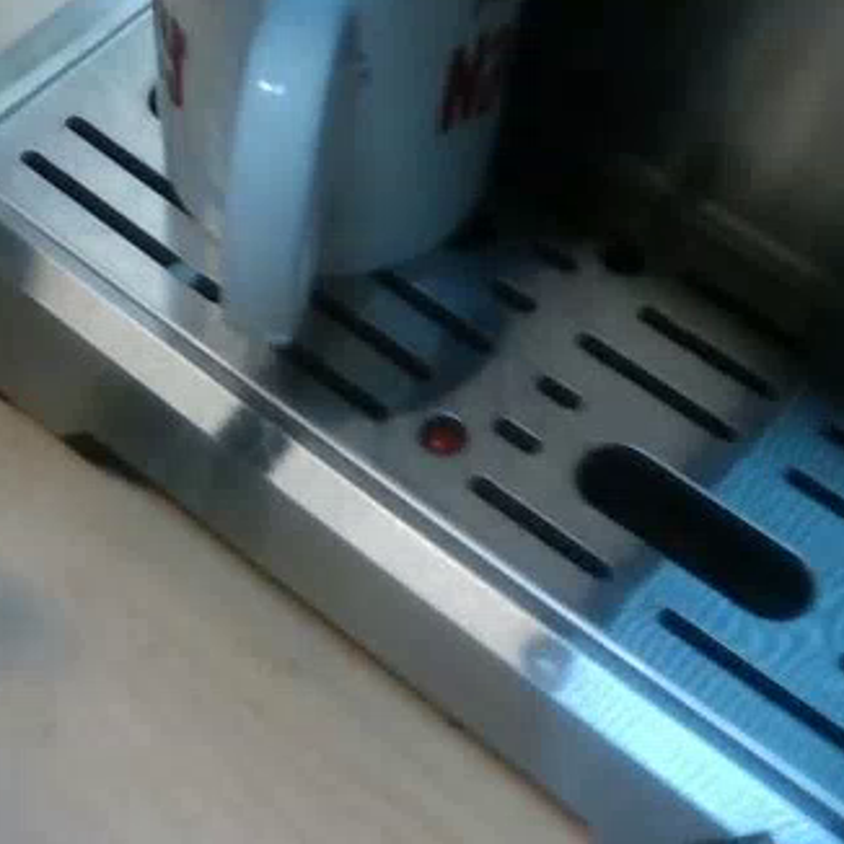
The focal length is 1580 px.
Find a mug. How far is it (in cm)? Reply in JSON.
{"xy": [397, 117], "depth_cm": 32.8}
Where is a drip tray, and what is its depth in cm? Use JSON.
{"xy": [216, 480], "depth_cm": 36.5}
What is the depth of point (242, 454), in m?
0.35
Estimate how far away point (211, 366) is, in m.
0.36
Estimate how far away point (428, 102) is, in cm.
32.8
